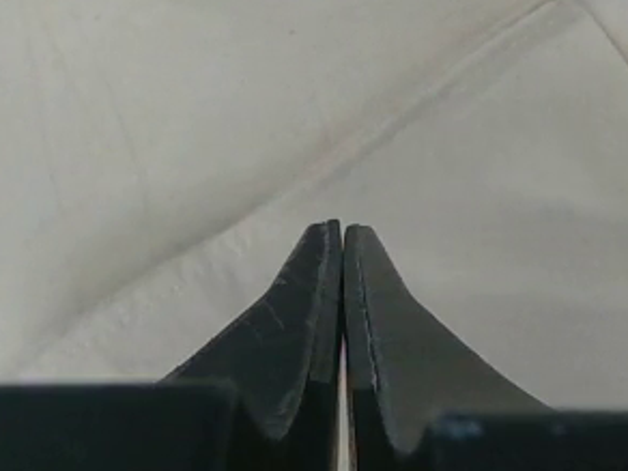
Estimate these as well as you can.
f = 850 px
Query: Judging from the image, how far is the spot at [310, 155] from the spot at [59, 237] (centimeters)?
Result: 8.3
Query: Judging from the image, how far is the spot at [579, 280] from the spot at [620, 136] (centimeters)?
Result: 3.8
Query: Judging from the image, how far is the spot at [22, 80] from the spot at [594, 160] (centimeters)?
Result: 16.2
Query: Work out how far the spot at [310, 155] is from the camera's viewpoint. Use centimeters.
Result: 22.6
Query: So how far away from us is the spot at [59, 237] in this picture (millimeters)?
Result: 255
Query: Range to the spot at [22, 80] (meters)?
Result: 0.246
